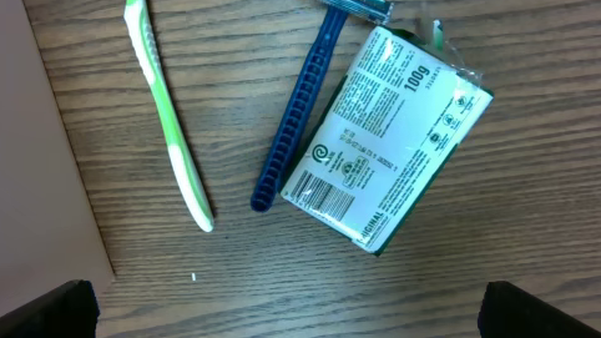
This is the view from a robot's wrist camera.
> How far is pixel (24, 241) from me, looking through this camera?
About 16.6 centimeters
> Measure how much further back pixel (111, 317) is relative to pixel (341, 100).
About 6.7 centimeters
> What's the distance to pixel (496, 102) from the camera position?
About 19.2 centimeters
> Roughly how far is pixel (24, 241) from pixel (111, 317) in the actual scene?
About 9.2 centimeters
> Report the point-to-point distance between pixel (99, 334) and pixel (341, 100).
About 20.3 centimeters
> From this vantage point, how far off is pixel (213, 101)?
About 20.1 centimeters
